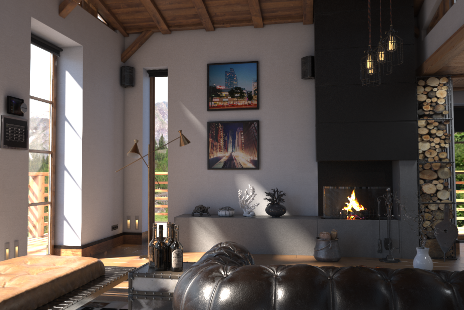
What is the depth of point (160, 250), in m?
2.811
